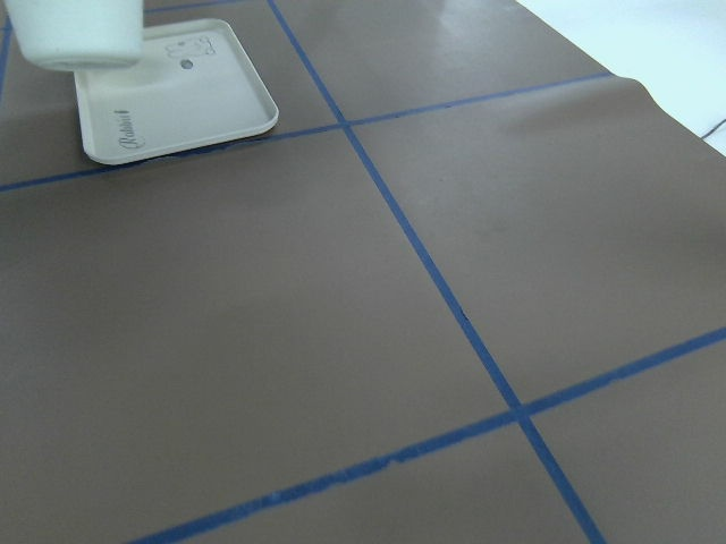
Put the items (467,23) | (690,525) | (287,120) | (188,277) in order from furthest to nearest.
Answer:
(467,23) → (287,120) → (188,277) → (690,525)

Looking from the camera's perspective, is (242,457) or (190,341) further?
(190,341)

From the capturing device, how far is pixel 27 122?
0.625 meters

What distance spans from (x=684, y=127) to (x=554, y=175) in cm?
21.1

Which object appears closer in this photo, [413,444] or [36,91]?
[413,444]

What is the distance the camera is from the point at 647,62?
0.975 meters

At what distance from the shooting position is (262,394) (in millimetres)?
396

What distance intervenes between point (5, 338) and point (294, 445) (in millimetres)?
257

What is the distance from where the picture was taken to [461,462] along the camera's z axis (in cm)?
36.4

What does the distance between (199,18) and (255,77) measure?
0.227 metres

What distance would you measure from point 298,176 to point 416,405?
11.49 inches

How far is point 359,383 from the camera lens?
1.323 ft

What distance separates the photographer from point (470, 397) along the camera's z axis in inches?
15.67

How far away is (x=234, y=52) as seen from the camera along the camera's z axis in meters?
0.747

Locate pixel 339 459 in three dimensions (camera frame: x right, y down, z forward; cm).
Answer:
(-1.7, 13.1, 36.4)

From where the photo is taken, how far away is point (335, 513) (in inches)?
13.38

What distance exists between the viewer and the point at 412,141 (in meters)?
0.618

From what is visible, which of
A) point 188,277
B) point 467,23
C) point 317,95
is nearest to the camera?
point 188,277

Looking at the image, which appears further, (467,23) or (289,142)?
(467,23)

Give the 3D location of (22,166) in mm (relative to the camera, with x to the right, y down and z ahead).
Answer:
(-374, -114, 571)

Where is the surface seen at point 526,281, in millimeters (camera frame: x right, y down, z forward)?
(148, 10, 477)

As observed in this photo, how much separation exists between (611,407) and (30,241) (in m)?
0.529

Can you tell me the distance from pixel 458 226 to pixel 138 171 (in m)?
0.347
